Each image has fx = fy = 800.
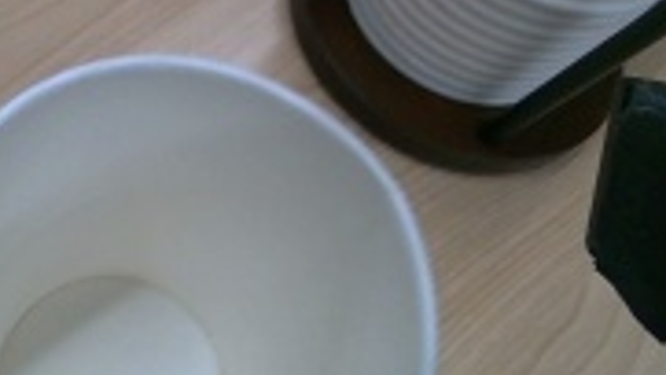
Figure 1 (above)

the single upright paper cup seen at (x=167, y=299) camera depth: 19.6 cm
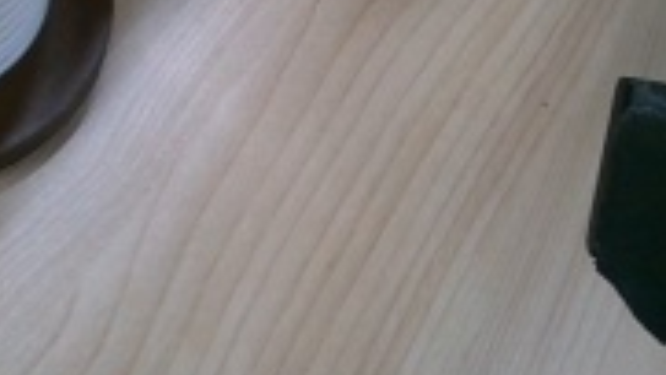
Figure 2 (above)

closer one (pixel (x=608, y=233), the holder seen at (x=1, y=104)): pixel (x=608, y=233)
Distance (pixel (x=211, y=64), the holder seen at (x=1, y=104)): 6.2 cm
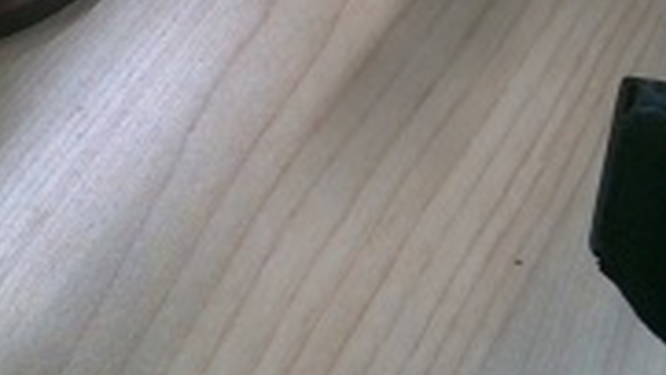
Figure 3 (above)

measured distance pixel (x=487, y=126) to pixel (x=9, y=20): 11.2 cm
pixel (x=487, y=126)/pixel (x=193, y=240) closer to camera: pixel (x=193, y=240)
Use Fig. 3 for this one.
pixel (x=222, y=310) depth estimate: 16.1 cm
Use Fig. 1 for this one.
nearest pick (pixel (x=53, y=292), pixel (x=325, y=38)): pixel (x=53, y=292)
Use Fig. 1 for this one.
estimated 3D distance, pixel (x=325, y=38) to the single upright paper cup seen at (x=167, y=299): 9.0 cm
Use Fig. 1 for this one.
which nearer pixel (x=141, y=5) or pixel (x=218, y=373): pixel (x=218, y=373)
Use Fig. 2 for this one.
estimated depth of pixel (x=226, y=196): 20.9 cm
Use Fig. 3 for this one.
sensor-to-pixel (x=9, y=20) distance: 16.2 cm
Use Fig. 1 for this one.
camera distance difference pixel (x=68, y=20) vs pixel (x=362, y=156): 9.3 cm
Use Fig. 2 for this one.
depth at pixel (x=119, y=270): 19.2 cm
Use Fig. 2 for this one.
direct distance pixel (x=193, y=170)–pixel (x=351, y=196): 4.4 cm
